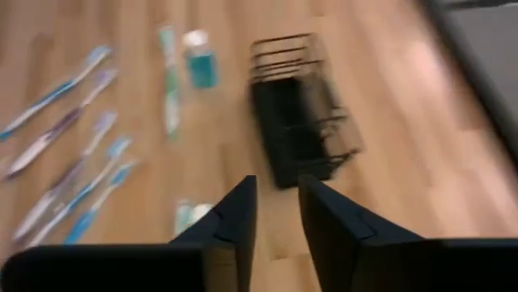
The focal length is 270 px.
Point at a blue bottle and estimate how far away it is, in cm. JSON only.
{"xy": [200, 57], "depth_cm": 32.3}
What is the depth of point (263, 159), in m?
0.351
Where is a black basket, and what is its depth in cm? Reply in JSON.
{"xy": [299, 113], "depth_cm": 36.8}
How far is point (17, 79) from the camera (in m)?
0.369
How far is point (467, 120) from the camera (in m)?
0.397
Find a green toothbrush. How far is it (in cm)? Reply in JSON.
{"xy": [166, 31], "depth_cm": 41.9}
